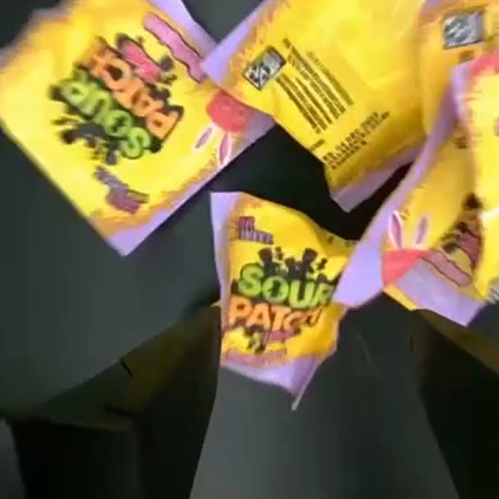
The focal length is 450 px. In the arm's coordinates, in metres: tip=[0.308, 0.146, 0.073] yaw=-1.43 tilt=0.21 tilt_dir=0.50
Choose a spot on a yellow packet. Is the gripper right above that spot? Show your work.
Yellow packet: pixel (279, 294)
Where the gripper would land: (316, 290)
Offset right in the image: about -0.012 m
Offset up in the image: about -0.001 m
Image right, in the arm's axes = (cos(yaw), sin(yaw)) = (cos(-1.43), sin(-1.43)) = (0.140, -0.990)
Image up, in the arm's axes = (-sin(yaw), cos(yaw)) = (0.990, 0.140)
Move = offset right * image right + offset up * image up = -0.012 * (0.140, -0.990) + (-0.001) * (0.990, 0.140) = (-0.003, 0.012) m
Target = tip + move = (0.308, 0.146) + (-0.003, 0.012) = (0.305, 0.158) m
Distance to move = sqrt((-0.003)^2 + 0.012^2) = 0.012 m
Lined up (within 0.02 m)? 0.012 < 0.02, so yes
